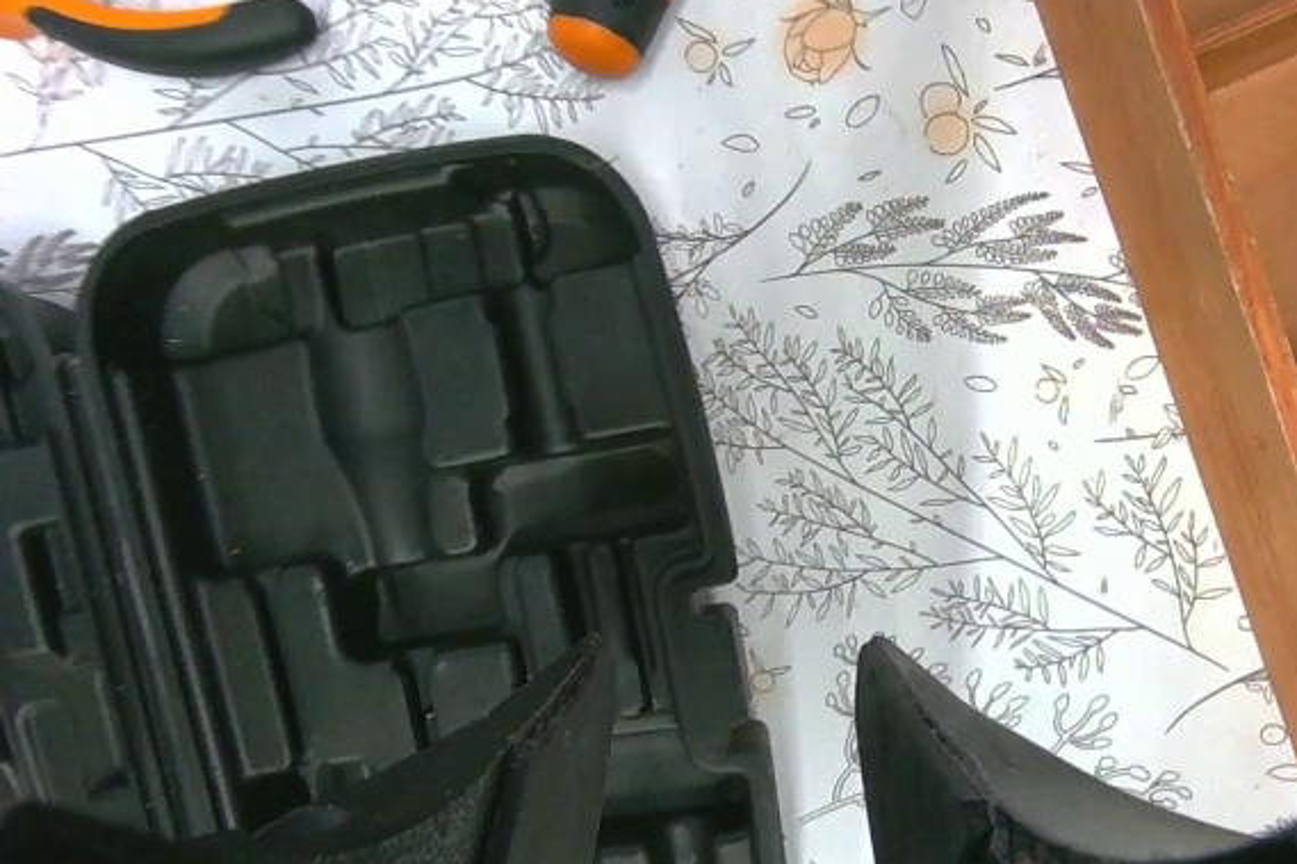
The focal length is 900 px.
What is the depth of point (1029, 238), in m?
0.218
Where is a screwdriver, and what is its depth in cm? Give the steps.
Pixel: (600, 30)
Endpoints: (550, 35), (653, 35)
Apparent size = 653 − 550 = 103 px
Real size ≈ 2.3 cm
Depth = focal length × real size / apparent size = 900 × 2.3 / 103 = 20.1 cm
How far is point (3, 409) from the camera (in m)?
0.240
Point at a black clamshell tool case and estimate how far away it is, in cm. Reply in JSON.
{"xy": [356, 441], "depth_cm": 22.5}
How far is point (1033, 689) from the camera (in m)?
0.232
